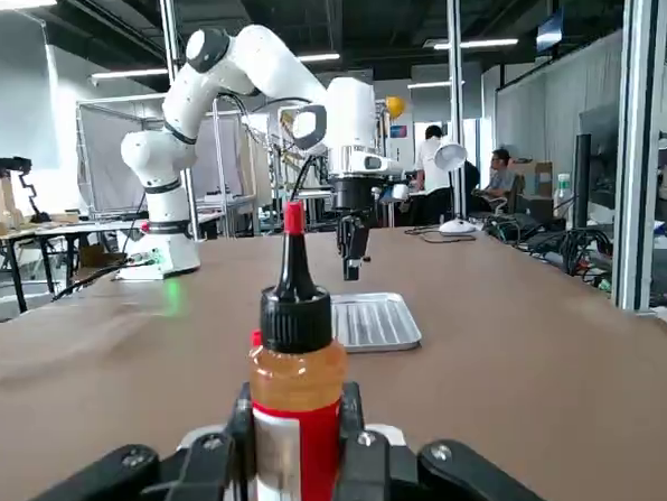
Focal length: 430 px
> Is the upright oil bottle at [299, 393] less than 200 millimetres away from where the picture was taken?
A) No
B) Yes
B
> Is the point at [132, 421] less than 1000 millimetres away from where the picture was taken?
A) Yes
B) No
A
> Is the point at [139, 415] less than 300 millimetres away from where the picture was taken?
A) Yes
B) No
B
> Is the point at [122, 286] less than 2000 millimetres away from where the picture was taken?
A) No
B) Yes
B
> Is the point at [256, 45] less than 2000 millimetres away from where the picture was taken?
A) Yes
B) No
A
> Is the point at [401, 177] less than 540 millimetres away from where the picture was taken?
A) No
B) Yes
A
